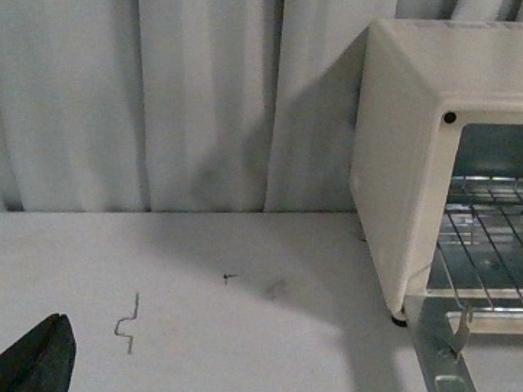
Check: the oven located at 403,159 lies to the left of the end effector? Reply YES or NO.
NO
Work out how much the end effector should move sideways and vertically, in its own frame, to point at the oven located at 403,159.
4.2 inches right; 4.5 inches down
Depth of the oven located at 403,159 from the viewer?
16.2 inches
